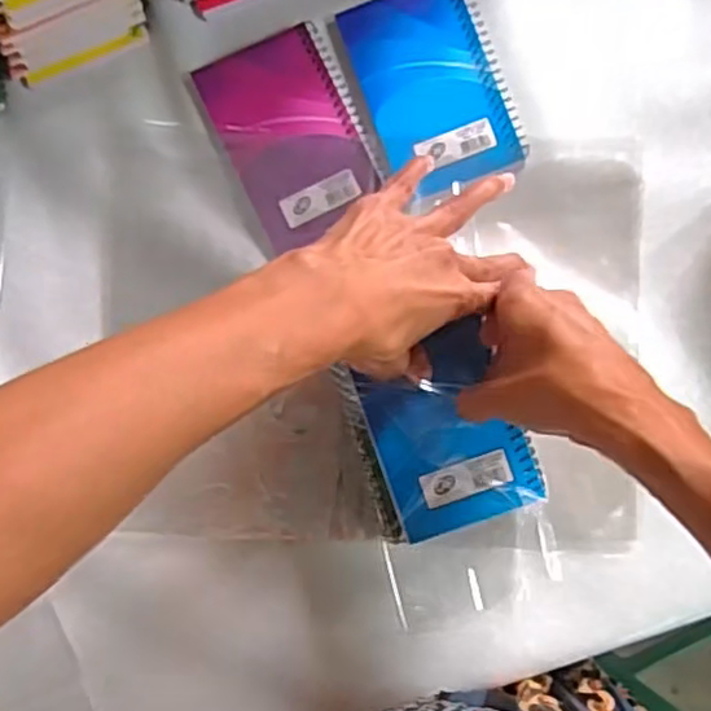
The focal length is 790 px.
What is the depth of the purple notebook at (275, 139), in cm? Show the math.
Edges: (249, 45), (331, 227)
Actual span ≈ 12.6 cm
Span in the image = √((331 - 249)² + (227 - 45)²) = 200 px
Depth = focal length × actual span / span in the image = 790 × 12.6 / 200 = 49.8 cm
